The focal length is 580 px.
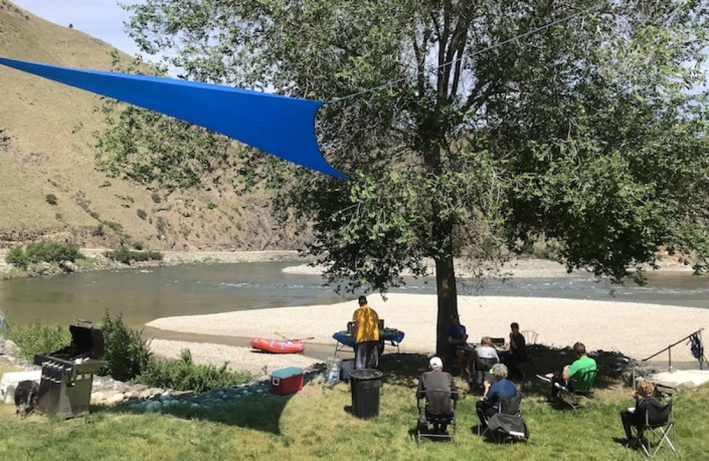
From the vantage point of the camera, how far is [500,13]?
885 cm

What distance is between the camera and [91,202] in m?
70.5

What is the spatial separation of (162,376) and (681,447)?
8325mm

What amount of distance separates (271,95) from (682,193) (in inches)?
244

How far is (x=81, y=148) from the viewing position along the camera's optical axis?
3051 inches

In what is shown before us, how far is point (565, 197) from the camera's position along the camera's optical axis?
23.8ft

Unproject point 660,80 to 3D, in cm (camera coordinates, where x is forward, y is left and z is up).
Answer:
(770, -404, 197)

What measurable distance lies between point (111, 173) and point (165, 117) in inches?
47.7

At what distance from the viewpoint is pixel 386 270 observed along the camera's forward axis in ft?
32.3

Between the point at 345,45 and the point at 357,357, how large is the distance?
14.9ft

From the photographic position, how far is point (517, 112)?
8945 millimetres

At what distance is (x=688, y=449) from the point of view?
599cm

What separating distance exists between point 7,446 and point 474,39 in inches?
326

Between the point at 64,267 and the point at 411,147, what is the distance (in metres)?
50.9

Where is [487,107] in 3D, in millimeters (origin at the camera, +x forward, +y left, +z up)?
(9203, -2096, 1934)

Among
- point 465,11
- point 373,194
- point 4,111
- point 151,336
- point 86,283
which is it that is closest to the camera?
point 373,194

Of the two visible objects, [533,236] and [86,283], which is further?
[86,283]

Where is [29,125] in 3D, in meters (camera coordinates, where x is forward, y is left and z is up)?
(74.56, 41.45, 13.38)

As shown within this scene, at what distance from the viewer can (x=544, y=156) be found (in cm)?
803

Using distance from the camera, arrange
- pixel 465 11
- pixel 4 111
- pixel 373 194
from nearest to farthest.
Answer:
pixel 373 194, pixel 465 11, pixel 4 111

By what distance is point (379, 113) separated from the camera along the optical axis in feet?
27.6

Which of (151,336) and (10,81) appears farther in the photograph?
(10,81)

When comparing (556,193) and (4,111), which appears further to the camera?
(4,111)
